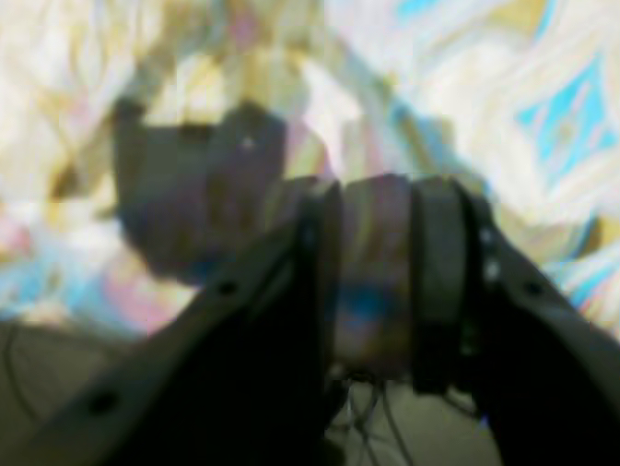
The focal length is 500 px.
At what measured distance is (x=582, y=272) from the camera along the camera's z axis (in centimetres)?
14.3

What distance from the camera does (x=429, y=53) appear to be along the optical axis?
128 millimetres

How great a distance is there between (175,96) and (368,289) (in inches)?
2.84

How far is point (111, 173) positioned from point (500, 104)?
0.341ft

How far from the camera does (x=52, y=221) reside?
0.142 meters

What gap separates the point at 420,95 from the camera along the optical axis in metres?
0.131

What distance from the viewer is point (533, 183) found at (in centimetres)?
13.6

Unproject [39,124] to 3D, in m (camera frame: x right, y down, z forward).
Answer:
(-0.065, -0.027, 0.136)

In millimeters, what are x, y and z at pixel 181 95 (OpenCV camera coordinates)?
(-31, -34, 133)

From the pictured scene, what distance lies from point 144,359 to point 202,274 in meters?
0.071

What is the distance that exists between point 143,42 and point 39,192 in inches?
1.84

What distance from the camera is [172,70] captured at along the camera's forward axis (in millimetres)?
131

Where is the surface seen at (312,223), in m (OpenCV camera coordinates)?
(0.001, -0.002, 0.102)

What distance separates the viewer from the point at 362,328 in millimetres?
149

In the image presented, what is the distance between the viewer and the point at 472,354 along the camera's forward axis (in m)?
0.093

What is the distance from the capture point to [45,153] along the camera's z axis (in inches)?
5.42

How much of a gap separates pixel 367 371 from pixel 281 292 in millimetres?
75
